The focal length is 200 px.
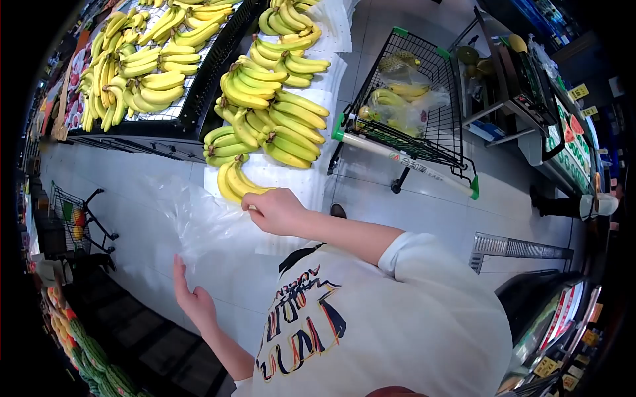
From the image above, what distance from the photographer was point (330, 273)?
0.35 m

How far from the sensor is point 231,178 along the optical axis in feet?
2.08

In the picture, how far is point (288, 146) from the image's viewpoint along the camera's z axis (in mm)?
686

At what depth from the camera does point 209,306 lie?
1.003 feet

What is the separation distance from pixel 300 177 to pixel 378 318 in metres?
0.61

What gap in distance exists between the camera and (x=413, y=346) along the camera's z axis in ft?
0.50

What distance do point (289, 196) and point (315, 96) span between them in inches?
22.58

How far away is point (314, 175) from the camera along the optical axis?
754mm

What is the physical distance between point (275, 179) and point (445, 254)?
1.62m

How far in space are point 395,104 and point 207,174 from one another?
0.98 m

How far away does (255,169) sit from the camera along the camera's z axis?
0.74 meters

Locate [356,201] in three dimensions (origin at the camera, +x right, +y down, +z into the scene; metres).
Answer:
(0.199, 0.010, 1.514)

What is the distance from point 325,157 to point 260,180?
0.27 m

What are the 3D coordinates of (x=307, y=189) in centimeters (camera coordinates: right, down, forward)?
(-8.3, -3.8, 74.3)

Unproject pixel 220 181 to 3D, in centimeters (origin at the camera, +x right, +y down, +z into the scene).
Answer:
(-40.3, -7.0, 67.5)

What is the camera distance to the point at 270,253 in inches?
28.01

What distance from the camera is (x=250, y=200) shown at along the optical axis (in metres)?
0.35
